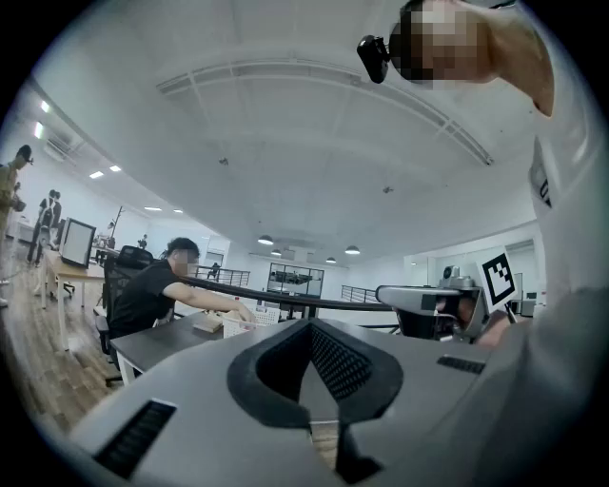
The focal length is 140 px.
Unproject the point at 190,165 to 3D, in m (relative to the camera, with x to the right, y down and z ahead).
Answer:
(-2.330, -1.619, 2.243)

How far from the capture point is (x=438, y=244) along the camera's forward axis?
9.404 ft

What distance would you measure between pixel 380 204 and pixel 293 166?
234.4 cm

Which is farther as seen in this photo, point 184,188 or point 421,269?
point 421,269

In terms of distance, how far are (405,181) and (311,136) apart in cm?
214.7

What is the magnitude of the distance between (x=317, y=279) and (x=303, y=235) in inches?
93.57

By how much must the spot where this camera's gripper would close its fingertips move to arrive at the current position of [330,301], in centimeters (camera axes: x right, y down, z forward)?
(21.9, 44.7, 111.4)

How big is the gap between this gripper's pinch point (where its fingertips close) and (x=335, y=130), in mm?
2785

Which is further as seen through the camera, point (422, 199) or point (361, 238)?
point (361, 238)

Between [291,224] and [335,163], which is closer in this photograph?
[335,163]

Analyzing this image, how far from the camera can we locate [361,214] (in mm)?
3938

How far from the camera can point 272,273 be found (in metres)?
7.239

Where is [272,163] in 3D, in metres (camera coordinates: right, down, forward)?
(-0.704, -1.778, 2.813)

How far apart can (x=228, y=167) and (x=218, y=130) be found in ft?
3.240

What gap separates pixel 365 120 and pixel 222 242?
6.119m

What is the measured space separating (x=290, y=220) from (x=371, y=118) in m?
3.722

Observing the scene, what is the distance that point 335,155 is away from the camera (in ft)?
8.072

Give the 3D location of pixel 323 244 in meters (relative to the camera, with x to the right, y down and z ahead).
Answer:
(0.801, -0.011, 6.405)

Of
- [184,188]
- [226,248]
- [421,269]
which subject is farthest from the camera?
[226,248]

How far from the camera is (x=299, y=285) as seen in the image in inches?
271.64

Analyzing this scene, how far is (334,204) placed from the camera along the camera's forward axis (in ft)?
12.426

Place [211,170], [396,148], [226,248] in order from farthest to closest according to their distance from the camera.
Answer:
[226,248] → [211,170] → [396,148]

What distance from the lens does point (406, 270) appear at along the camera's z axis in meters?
3.898

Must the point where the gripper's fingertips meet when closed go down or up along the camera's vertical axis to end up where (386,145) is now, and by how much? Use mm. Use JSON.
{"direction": "up", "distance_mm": 1808}

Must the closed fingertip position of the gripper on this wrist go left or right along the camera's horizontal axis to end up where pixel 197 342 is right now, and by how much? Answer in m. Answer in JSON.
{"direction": "left", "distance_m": 0.577}

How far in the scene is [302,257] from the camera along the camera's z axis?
682.7 centimetres

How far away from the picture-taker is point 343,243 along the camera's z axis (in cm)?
590.5
